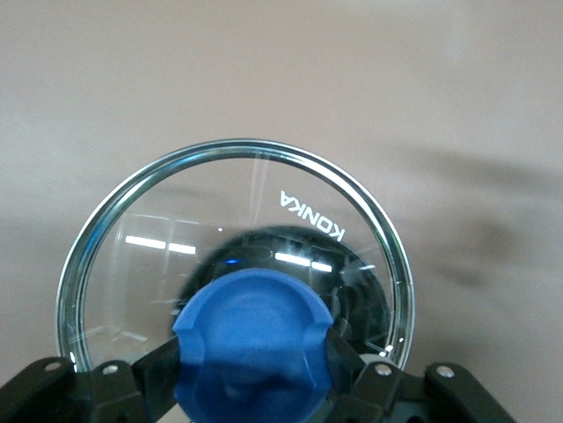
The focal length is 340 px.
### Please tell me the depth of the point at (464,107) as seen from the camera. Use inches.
Depth: 14.5 in.

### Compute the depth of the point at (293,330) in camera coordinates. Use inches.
Its depth is about 5.0 in.

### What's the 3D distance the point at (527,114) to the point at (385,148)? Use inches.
It comes to 6.8 in.

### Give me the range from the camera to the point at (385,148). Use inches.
The point at (385,148) sits about 14.1 in away.

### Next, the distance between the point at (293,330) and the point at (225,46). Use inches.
About 12.1 in.

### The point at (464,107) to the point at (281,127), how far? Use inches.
My estimate is 8.0 in.

